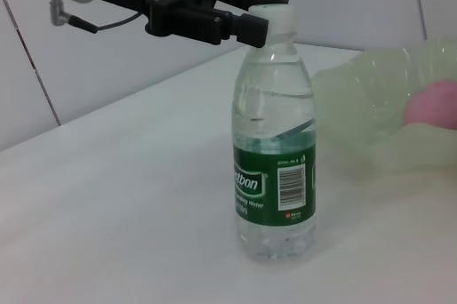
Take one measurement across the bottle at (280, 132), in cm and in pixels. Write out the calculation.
True size ≈ 5.8 cm
Edge pixels: (232, 132), (315, 132)
Apparent size = 315 − 232 = 83 px
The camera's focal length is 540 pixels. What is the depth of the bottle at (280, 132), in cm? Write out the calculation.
Depth = focal length × true size / apparent size = 540 × 5.8 / 83 = 37.7 cm
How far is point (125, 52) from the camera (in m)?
0.925
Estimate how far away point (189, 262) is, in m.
0.433
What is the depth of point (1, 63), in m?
0.838
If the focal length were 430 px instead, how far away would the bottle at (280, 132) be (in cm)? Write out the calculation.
Depth = focal length × true size / apparent size = 430 × 5.8 / 83 = 30.0 cm
